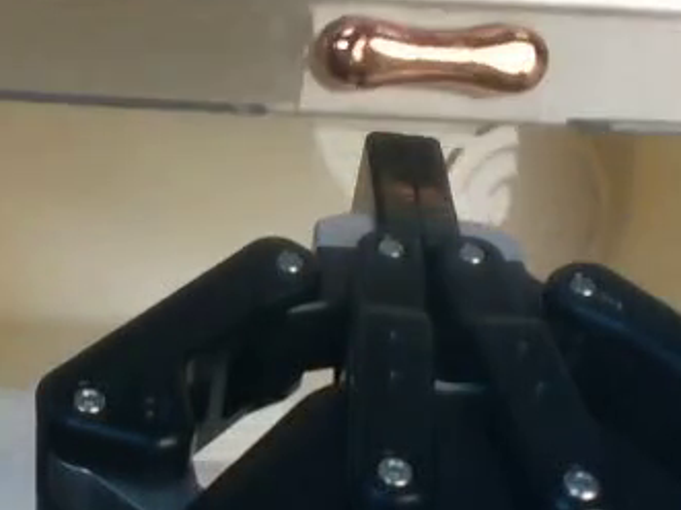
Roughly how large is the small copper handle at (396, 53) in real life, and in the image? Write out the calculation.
Physical span ~ 4.7 cm
Edges: (313, 50), (545, 61)
Span in the image = sqrt((545 - 313)**2 + (61 - 50)**2) = 232 px
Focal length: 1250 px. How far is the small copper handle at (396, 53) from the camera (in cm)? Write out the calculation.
Distance = focal length * physical span / span in the image = 1250 * 4.7 / 232 = 25.3 cm
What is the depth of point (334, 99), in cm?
25.8
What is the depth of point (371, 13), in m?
0.247
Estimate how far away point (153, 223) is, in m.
0.515
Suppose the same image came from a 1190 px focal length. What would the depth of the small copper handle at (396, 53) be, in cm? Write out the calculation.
Distance = focal length * physical span / span in the image = 1190 * 4.7 / 232 = 24.1 cm
